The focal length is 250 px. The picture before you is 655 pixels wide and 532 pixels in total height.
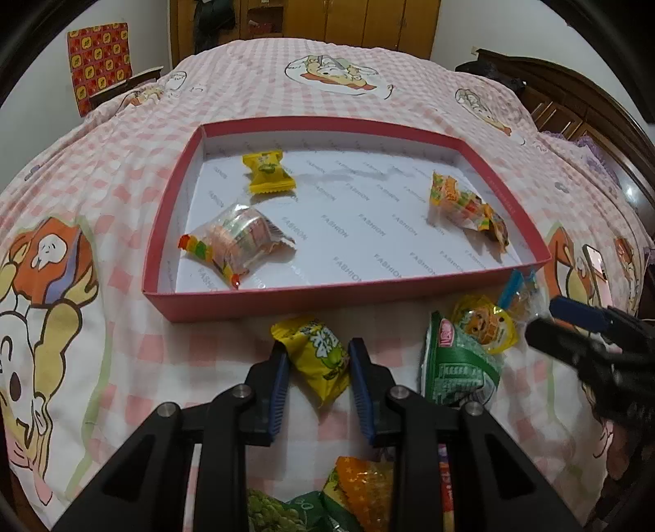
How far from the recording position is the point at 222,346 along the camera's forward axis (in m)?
0.119

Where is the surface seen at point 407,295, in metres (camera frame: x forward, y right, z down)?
(0.130, 0.049, 0.009)

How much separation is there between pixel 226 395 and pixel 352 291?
0.068m

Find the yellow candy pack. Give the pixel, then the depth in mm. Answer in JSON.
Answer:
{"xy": [317, 355], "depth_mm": 102}

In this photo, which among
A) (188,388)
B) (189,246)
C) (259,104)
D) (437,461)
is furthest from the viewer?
(259,104)

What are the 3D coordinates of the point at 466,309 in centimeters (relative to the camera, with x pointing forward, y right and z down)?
(13.4, 9.2, 1.8)

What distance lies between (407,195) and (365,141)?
0.252 feet

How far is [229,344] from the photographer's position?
0.120 metres

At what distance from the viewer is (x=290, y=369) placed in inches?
4.62

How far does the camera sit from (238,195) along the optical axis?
0.552ft

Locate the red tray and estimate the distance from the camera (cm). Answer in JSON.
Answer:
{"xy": [254, 301], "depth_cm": 10.7}

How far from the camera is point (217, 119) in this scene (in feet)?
0.862

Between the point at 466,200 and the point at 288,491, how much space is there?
0.743 feet

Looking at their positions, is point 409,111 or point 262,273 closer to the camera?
point 262,273

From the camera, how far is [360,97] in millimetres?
401

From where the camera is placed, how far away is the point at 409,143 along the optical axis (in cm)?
22.4

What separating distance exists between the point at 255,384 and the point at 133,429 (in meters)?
0.086

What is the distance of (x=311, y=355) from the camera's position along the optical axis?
0.103 metres

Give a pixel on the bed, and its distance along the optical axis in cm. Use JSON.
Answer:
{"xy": [123, 348], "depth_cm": 10.6}

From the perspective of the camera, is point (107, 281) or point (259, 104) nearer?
point (107, 281)
